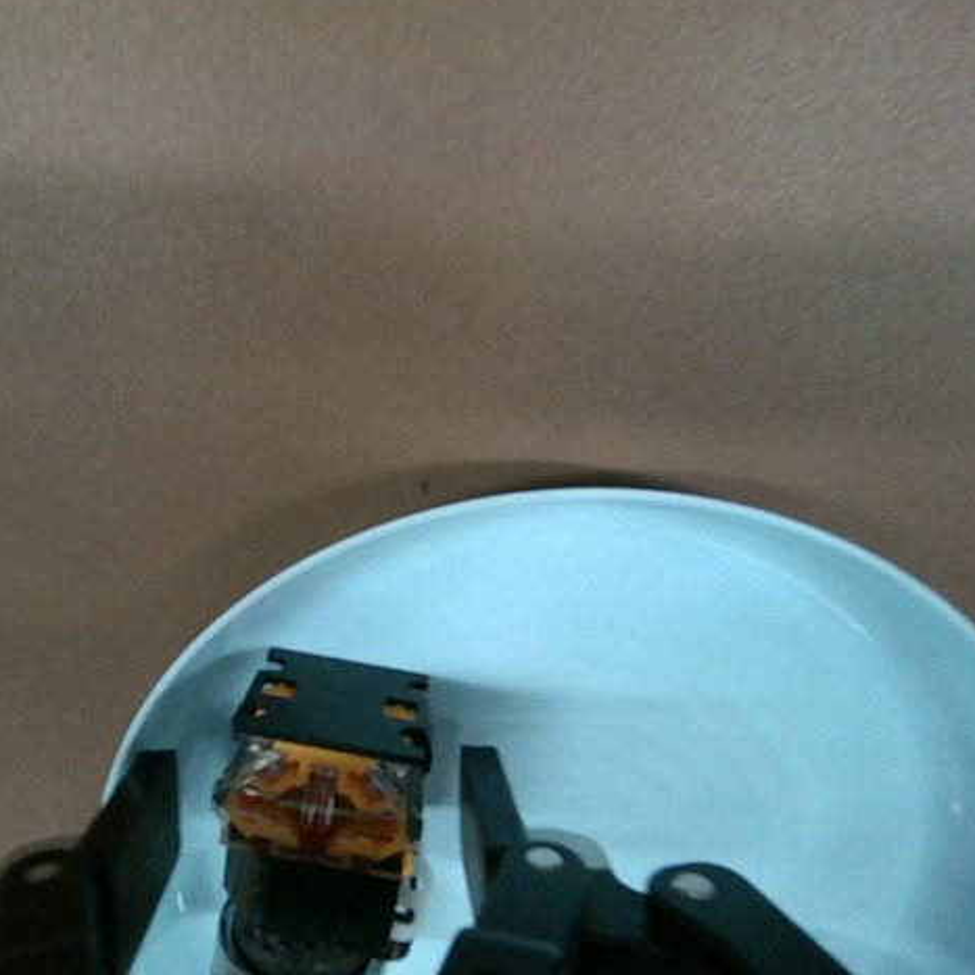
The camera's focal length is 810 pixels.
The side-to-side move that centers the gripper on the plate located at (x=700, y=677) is 0.074 m to the right.
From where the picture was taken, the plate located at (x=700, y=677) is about 0.154 m away.
